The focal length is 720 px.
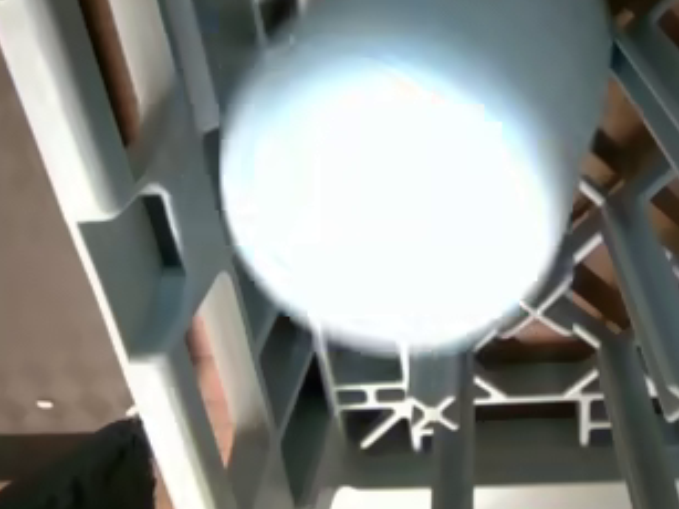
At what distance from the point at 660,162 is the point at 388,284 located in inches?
4.69

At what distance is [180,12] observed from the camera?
148mm

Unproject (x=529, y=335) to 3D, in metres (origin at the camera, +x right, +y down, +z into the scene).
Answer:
(0.066, 0.028, 0.243)

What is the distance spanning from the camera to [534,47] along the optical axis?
0.108 meters

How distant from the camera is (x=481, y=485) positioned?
252mm

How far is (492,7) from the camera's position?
0.109m

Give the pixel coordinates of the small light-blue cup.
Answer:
(410, 131)

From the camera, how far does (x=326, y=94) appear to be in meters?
0.103

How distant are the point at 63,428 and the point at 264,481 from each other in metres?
0.145

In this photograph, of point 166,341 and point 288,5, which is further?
point 288,5

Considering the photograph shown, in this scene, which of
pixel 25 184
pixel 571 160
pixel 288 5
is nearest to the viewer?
pixel 571 160

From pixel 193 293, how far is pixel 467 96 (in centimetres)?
8.0

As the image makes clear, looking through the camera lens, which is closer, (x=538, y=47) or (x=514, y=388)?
(x=538, y=47)

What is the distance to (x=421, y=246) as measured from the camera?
0.109 m

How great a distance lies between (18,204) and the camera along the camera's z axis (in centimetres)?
24.8

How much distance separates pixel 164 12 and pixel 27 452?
0.229 meters

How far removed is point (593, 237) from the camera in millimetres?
200

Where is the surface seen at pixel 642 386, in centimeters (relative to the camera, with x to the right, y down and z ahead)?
(9.4, 4.1, 21.5)
